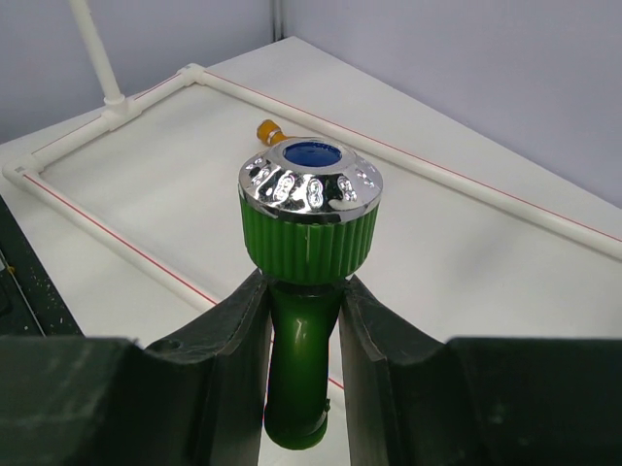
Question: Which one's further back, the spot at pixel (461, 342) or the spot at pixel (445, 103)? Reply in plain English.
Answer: My answer is the spot at pixel (445, 103).

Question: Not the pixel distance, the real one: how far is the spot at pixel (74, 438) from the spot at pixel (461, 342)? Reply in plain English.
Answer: Close to 3.3 cm.

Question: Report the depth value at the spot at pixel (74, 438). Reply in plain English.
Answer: Close to 3.0 cm.

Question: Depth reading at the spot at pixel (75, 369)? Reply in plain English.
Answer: About 3.2 cm.

